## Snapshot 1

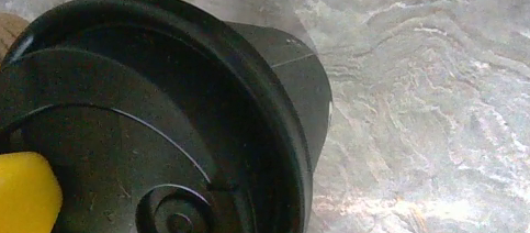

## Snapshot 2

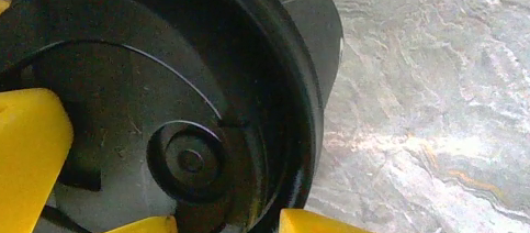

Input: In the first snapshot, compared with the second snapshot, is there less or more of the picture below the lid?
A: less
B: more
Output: A
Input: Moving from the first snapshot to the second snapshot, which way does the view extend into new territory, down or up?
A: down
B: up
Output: A
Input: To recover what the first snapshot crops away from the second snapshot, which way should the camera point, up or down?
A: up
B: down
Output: B
